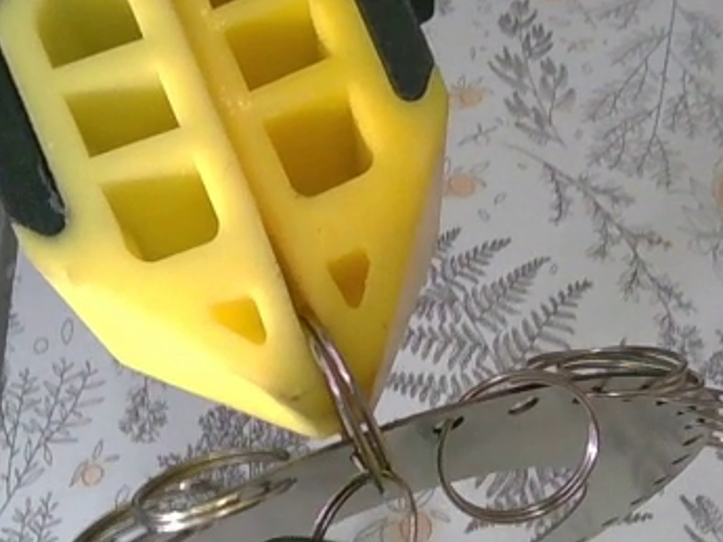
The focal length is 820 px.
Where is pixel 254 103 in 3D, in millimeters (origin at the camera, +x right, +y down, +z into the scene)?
(-12, -19, 91)

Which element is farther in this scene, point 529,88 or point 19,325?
point 529,88

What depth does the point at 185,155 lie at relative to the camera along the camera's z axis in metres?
0.088

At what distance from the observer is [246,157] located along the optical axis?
0.296ft

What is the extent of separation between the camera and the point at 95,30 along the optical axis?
9.6 cm

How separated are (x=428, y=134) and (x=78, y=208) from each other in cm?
4.0

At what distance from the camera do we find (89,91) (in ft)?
0.293

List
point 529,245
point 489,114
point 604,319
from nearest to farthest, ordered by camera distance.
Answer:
point 604,319 → point 529,245 → point 489,114

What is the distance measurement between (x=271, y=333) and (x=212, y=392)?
1.2 cm

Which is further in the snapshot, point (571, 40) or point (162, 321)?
point (571, 40)

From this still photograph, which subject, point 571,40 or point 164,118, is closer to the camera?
point 164,118

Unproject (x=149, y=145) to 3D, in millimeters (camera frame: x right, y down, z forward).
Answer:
(-23, -14, 89)

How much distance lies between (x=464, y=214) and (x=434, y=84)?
260 mm

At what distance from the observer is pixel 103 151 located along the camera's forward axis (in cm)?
9.4

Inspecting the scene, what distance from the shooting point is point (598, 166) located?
1.202 feet

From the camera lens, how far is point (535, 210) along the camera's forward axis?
352 millimetres

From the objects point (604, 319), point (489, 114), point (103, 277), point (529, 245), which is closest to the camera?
point (103, 277)

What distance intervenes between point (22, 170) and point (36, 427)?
0.770 ft

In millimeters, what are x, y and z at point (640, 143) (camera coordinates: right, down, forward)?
(127, -58, 374)

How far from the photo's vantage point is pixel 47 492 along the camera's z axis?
282mm

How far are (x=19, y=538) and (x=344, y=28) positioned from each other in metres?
0.243

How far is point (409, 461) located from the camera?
116mm

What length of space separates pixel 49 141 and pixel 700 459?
258 mm
